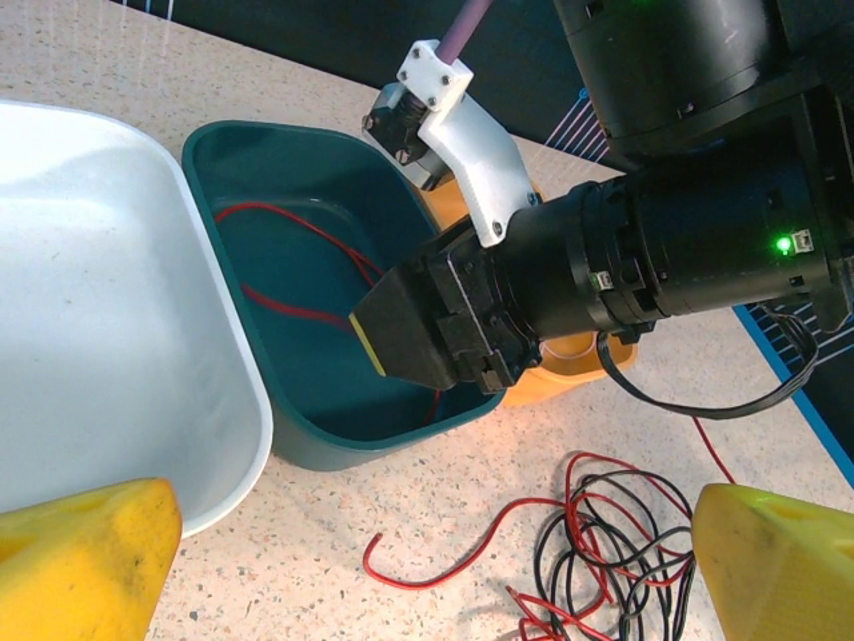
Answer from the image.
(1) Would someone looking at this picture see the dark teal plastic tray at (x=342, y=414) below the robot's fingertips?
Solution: No.
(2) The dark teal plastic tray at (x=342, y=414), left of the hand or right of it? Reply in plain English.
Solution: That's left.
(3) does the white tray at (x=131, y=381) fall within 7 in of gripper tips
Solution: no
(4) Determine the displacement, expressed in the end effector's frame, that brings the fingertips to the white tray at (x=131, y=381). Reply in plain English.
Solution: In the tool frame, the offset from the fingertips to the white tray at (x=131, y=381) is 6.5 in left, 3.3 in down and 6.4 in forward.
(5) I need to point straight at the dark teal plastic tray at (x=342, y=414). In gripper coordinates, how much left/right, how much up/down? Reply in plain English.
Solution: It's 2.3 in left and 5.2 in down in the gripper's frame.
